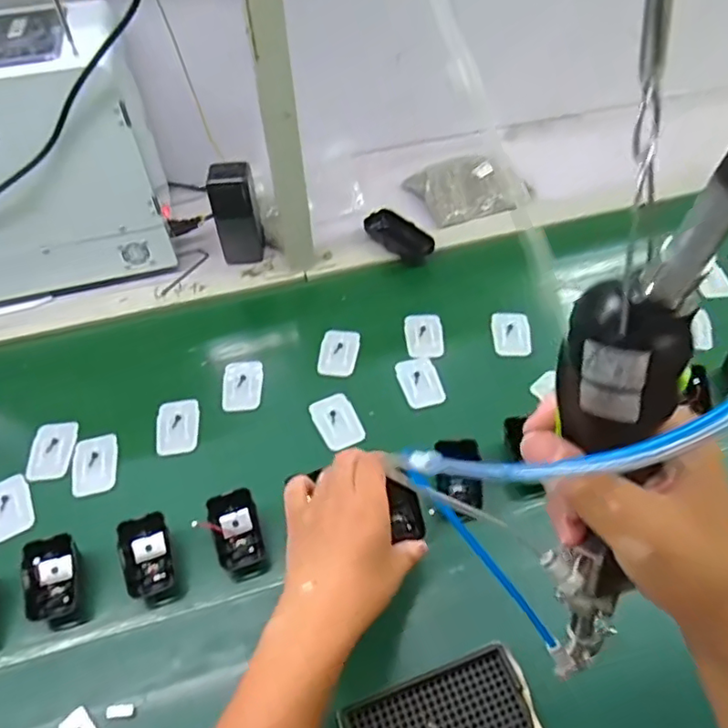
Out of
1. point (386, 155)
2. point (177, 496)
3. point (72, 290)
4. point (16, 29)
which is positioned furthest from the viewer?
point (386, 155)

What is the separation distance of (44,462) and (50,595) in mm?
157

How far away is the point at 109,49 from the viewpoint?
61.1 centimetres

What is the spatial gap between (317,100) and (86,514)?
672 mm

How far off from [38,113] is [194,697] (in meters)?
0.595

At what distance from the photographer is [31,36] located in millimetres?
643

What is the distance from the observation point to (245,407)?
2.187ft

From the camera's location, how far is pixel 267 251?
0.834 m

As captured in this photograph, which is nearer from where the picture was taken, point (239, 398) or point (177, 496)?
point (177, 496)

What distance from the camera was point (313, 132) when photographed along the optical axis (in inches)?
36.63

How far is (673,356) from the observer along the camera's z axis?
22.2cm

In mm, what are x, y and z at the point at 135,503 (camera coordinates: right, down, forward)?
(-233, 142, 598)

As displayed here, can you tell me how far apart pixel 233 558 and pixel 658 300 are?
1.478ft

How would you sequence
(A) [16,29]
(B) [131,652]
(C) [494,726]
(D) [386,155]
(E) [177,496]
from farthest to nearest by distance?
(D) [386,155] > (A) [16,29] > (E) [177,496] > (B) [131,652] > (C) [494,726]

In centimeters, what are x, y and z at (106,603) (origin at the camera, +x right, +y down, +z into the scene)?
(-24.0, 22.3, 54.7)

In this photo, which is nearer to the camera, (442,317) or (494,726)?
(494,726)

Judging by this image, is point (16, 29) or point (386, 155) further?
point (386, 155)

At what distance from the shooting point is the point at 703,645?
290 mm

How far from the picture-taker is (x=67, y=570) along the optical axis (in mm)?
535

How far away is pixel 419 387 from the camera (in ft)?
2.199

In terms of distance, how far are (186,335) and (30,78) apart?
39.9cm

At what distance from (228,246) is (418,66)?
0.386 m

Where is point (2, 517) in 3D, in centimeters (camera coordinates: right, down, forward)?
(-35.9, 15.2, 58.2)
